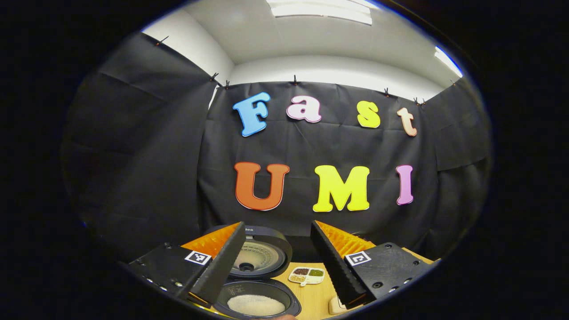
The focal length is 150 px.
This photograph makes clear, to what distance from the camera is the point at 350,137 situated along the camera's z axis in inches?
30.98

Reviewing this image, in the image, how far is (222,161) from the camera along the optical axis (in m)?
0.797

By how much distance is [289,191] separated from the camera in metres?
0.731

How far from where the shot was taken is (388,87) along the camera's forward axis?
0.962 metres

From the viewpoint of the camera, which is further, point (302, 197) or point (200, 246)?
point (302, 197)

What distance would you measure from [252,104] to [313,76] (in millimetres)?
830

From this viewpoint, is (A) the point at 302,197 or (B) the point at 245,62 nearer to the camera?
(A) the point at 302,197

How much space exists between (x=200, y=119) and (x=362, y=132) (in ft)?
3.545

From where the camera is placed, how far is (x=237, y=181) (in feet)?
2.491

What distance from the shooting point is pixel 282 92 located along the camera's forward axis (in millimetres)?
938

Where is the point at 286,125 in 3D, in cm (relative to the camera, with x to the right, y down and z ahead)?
(2.1, -24.7, 84.2)

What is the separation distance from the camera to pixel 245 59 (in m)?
1.422

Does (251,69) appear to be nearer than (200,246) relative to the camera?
No

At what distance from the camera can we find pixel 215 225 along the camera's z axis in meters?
0.707

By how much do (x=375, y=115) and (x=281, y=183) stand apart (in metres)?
0.847

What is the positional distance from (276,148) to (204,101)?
0.676 meters

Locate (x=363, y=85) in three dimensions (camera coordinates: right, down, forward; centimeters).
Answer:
(75.4, -80.7, 99.2)
